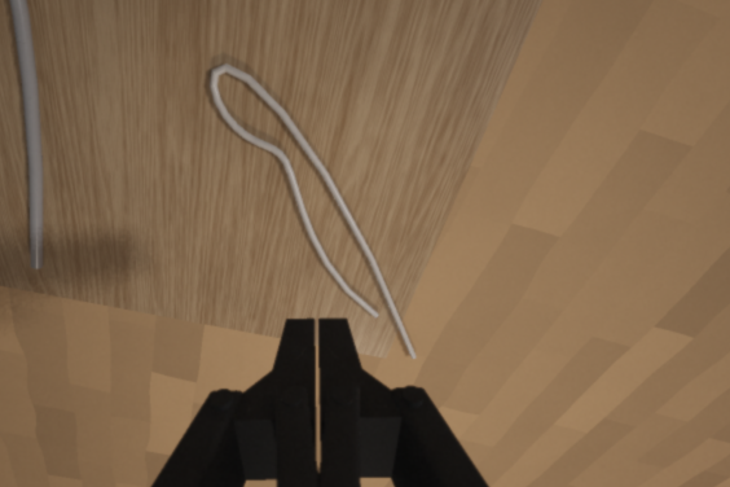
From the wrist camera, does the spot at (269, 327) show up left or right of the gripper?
left
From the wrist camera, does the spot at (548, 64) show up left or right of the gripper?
right
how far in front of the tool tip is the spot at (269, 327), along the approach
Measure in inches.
3.9
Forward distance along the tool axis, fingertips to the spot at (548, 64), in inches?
3.7
